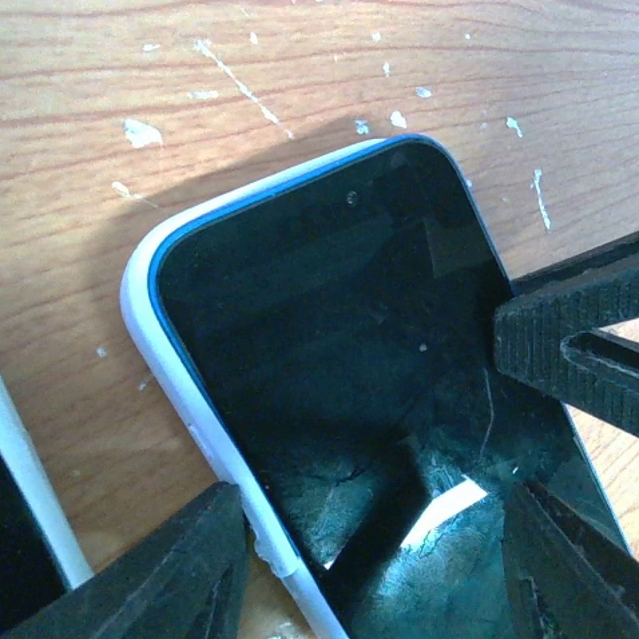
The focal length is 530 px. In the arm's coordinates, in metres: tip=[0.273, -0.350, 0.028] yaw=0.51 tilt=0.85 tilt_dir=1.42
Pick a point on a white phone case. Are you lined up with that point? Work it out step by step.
White phone case: at (273, 544)
Going straight down, the gripper lands at: (360, 510)
Gap right in the image ≈ -0.017 m
Gap up in the image ≈ -0.005 m
Image right, in the arm's axes = (cos(yaw), sin(yaw)) = (cos(0.51), sin(0.51)) = (0.873, 0.488)
Image up, in the arm's axes = (-sin(yaw), cos(yaw)) = (-0.488, 0.873)
Move = gap right × image right + gap up × image up = -0.017 × (0.873, 0.488) + (-0.005) × (-0.488, 0.873) = (-0.012, -0.013) m
Target = tip + move = (0.273, -0.350) + (-0.012, -0.013) = (0.261, -0.363) m
Length of the move = √((-0.012)² + (-0.013)²) = 0.018 m
Lined up (within 0.02 m)? 0.018 < 0.02, so yes
